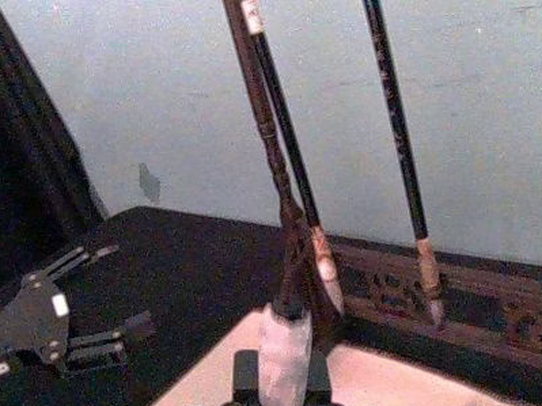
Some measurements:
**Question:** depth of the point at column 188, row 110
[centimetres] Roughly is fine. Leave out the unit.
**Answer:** 70

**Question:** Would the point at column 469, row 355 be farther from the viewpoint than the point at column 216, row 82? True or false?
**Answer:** False

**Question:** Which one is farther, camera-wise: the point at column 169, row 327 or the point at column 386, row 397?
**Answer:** point at column 169, row 327

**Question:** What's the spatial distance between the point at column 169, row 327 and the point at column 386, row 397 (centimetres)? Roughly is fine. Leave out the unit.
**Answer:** 26

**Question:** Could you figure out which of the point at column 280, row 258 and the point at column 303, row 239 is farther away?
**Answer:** point at column 280, row 258

